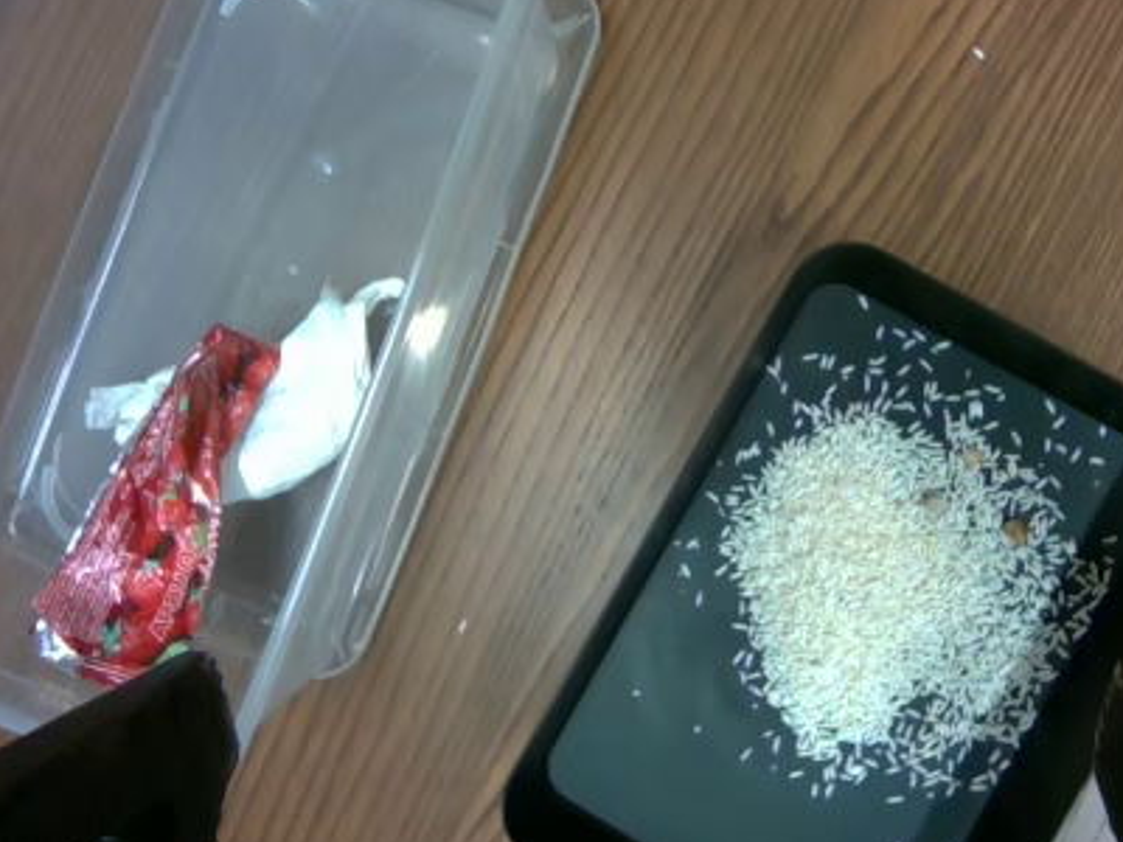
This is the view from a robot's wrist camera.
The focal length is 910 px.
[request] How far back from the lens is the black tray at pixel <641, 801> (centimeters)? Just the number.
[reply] 38
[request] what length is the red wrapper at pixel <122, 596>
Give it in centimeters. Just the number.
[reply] 13
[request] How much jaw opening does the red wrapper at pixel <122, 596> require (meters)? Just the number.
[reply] 0.04
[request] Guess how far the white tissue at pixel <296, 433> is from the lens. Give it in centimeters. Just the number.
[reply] 36
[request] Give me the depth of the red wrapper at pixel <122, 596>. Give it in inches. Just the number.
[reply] 13
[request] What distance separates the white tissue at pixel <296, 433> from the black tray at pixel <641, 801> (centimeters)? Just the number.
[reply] 21
